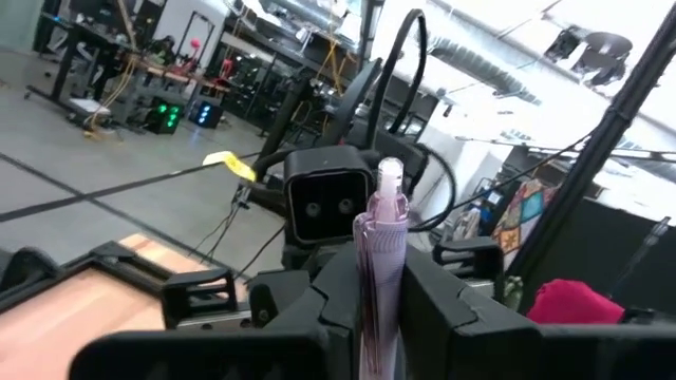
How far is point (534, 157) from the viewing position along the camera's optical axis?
4631mm

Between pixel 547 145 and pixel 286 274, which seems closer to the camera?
pixel 286 274

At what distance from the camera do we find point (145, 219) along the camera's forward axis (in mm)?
2589

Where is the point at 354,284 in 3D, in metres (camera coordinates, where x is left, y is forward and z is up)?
(-0.003, 0.075, -0.020)

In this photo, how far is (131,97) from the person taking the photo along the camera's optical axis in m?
4.249

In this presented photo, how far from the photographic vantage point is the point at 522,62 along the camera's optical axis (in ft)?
13.400

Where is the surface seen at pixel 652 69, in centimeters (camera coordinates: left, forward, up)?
(-50.8, 55.3, 20.3)

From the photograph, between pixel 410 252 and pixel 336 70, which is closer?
pixel 410 252

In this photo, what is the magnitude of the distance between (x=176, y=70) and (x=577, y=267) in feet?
17.317

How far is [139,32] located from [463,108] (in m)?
4.271

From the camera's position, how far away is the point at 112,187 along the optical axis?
2.783 meters

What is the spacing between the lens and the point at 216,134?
5.780 meters

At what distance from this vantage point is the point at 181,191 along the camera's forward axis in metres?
3.359

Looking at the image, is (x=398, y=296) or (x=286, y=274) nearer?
(x=398, y=296)

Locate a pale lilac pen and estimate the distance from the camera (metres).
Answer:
[382, 253], 0.085 metres

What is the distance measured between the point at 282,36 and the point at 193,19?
125.4cm

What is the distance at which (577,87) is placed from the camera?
13.203 feet

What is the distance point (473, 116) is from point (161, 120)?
4.371 metres
